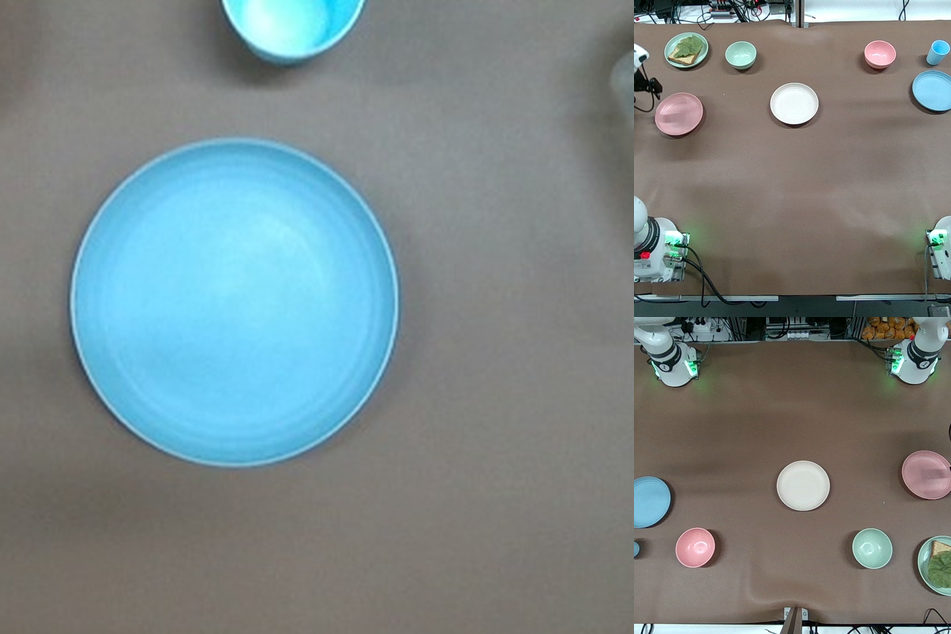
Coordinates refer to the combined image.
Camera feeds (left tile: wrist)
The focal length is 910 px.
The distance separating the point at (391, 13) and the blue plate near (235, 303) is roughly 199 mm.
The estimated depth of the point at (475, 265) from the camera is 585 mm.
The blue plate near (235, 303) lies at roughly 574 mm from the camera.
